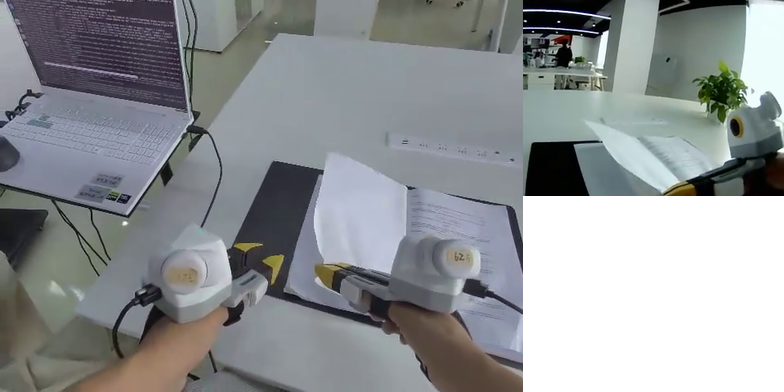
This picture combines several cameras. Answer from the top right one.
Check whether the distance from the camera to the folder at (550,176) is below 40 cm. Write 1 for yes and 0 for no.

1

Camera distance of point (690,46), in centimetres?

~332.5 cm

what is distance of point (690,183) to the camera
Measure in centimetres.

~15.7 cm

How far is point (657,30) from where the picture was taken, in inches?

~167.7 in

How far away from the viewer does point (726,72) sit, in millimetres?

~996 mm

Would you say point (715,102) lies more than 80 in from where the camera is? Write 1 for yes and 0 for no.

0

